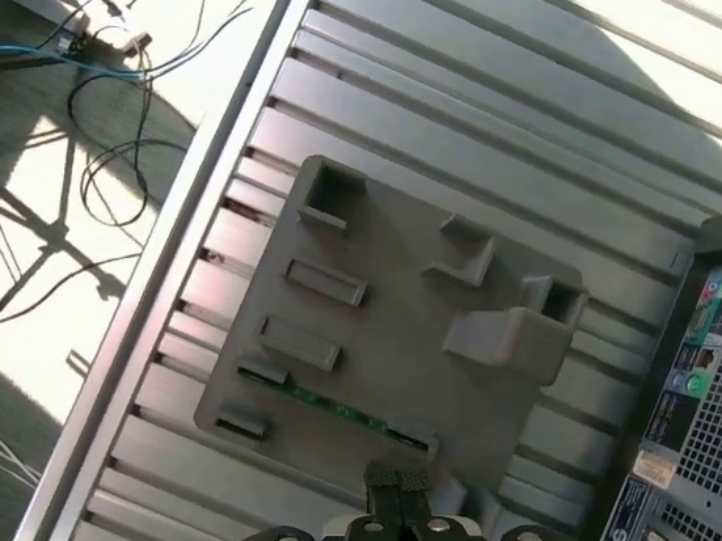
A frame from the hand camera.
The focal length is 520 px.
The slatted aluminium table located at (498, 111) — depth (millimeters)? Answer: Approximately 383 mm
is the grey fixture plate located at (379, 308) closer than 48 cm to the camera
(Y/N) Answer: Y
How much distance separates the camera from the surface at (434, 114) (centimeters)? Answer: Approximately 38.2 cm
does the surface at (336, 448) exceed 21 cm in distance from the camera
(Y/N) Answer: Y
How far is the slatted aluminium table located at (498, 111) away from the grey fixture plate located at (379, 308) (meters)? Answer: Approximately 0.169 m
